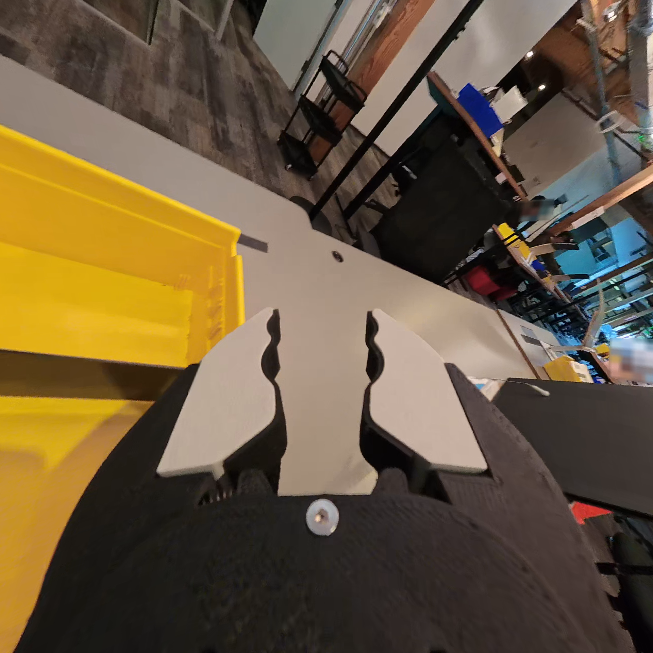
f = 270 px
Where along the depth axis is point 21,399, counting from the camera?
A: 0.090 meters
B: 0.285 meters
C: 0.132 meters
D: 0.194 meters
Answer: D: 0.194 meters
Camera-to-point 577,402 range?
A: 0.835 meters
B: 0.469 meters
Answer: B: 0.469 meters
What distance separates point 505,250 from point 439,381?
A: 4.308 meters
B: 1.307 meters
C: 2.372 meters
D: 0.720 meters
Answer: A: 4.308 meters
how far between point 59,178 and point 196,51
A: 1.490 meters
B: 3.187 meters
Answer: B: 3.187 meters
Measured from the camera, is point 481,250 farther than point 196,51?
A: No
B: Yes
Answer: B: Yes
